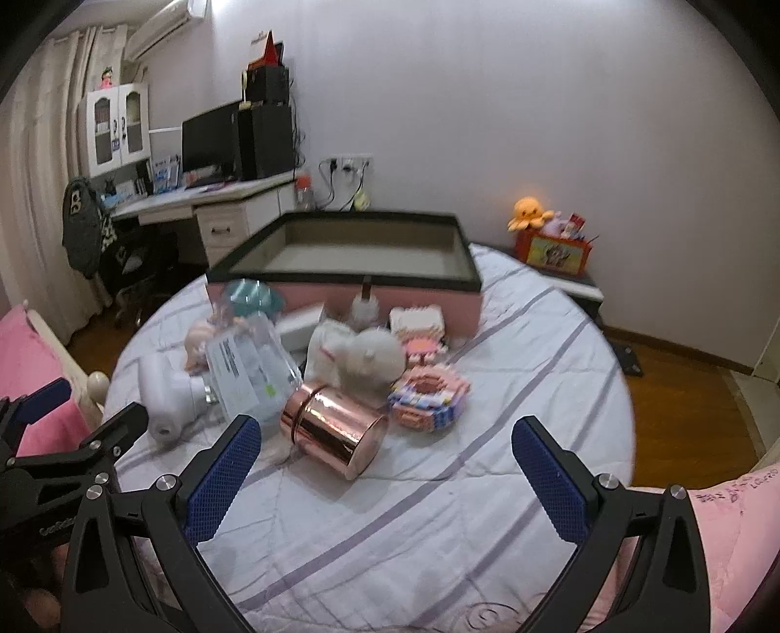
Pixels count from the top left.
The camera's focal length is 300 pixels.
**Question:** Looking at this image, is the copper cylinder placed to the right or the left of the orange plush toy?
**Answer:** Left

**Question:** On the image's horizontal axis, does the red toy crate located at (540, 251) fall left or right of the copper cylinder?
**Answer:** Right

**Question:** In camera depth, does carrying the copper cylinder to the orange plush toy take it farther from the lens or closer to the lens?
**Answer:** Farther

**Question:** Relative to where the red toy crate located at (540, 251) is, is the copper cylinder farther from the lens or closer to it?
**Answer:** Closer

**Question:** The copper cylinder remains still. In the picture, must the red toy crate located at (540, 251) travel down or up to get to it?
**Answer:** Down

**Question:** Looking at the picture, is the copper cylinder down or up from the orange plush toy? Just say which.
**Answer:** Down

